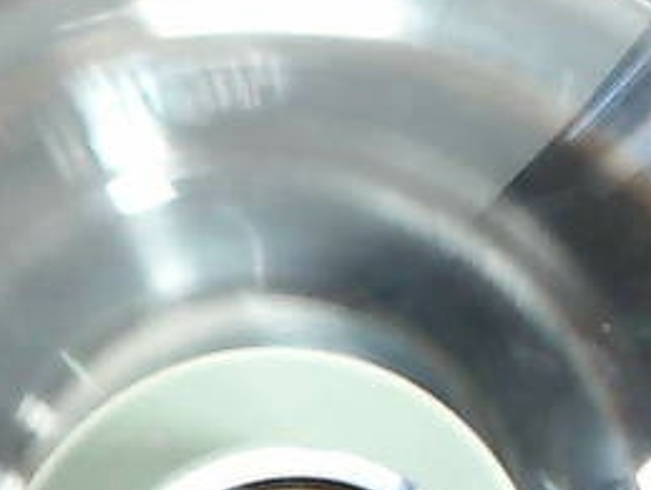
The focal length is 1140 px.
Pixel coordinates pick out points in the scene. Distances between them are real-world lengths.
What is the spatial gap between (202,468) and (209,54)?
107 mm

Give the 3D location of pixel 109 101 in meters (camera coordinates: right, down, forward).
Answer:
(-0.040, -0.026, 0.212)

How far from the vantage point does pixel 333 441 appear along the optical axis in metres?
0.148

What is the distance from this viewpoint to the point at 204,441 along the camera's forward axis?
0.145m

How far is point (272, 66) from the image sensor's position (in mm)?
214

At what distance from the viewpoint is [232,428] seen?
5.75 inches

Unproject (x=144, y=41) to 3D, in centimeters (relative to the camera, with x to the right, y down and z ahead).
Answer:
(-3.2, -3.6, 20.5)

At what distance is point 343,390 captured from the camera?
153 millimetres

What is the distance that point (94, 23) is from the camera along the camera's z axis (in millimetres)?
199

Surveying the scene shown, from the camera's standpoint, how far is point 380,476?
12.0 cm

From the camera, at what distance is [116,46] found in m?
0.204

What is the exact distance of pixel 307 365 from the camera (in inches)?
6.06

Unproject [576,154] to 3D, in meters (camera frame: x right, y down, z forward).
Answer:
(0.047, -0.017, 0.217)
